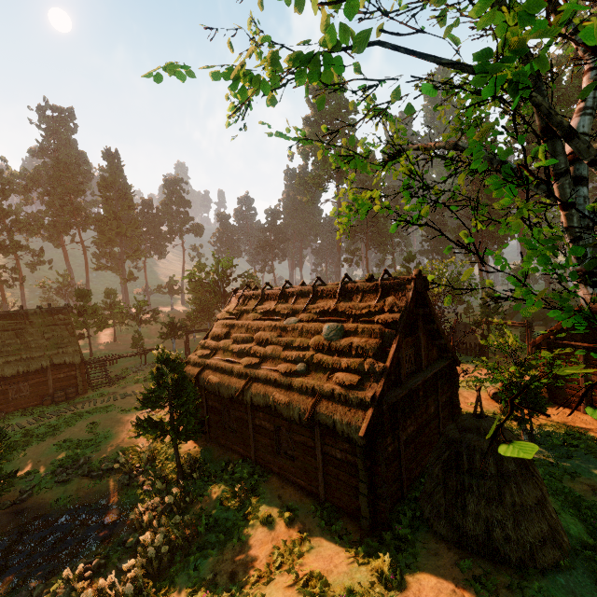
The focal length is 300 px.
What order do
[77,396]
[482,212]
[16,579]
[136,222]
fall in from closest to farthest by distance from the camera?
[482,212], [16,579], [77,396], [136,222]

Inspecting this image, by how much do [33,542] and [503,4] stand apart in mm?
20723

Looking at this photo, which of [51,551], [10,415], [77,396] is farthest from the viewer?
[77,396]

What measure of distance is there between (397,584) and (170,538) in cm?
832

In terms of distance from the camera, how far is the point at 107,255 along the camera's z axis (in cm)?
5916

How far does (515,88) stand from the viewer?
235 cm

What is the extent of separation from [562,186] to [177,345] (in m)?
50.4

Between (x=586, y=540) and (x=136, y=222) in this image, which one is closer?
(x=586, y=540)

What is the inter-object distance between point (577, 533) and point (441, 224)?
67463mm

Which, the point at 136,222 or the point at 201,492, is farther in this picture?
the point at 136,222

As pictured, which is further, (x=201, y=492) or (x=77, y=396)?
(x=77, y=396)

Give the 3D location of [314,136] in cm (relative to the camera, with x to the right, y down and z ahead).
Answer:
(355, -3521, 6494)

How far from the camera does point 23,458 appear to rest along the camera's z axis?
1669 cm

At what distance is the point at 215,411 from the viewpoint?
15648 mm

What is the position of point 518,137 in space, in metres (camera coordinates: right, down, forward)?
(2.33, -1.70, 3.16)

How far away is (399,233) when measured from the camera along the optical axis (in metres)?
71.5

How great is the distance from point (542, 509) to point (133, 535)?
13.2m

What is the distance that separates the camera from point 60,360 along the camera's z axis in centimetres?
2508

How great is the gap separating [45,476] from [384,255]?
63.7m

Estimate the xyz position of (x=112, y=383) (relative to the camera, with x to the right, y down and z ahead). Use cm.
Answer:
(-1794, 823, 2878)

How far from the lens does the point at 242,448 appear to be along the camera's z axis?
14.2 meters

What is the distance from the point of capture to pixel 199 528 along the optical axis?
1045 centimetres

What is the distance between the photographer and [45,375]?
2466 cm
